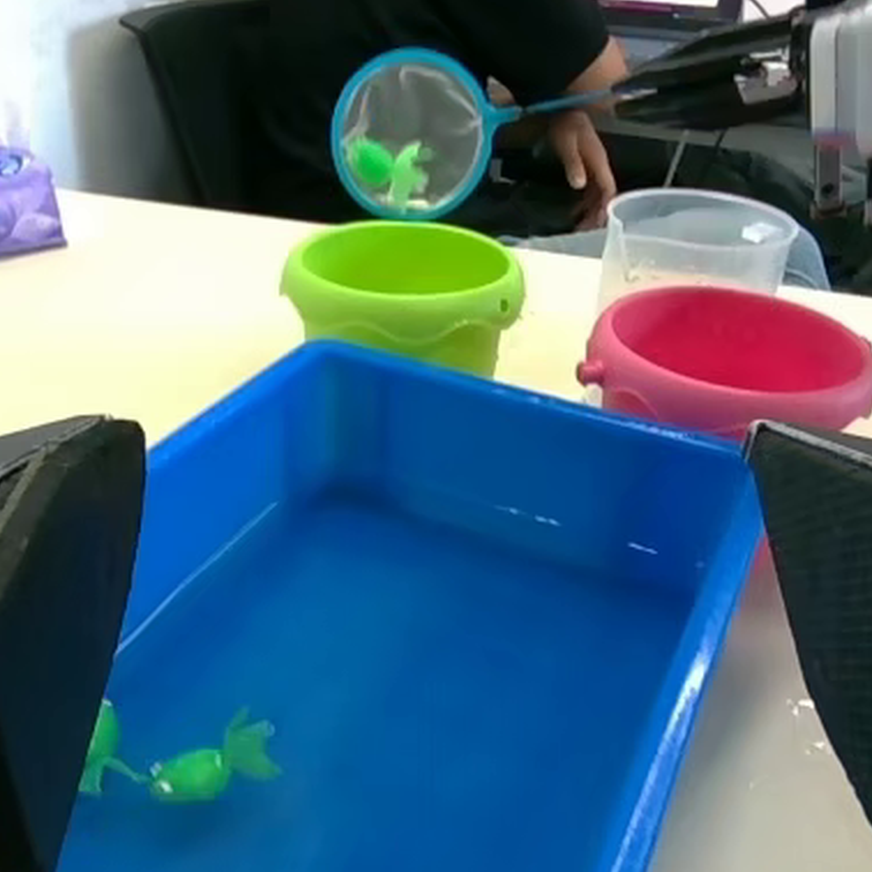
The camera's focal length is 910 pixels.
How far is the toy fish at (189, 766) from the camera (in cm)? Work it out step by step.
Real size ~ 3.7 cm
Endpoints: (149, 780), (265, 741)
Size in the image = sqrt((265 - 149)**2 + (780 - 741)**2) = 122 px
Depth = focal length * real size / size in the image = 910 * 3.7 / 122 = 27.6 cm
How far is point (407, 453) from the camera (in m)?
0.376
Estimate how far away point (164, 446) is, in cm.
30.9
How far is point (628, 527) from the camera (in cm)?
34.4
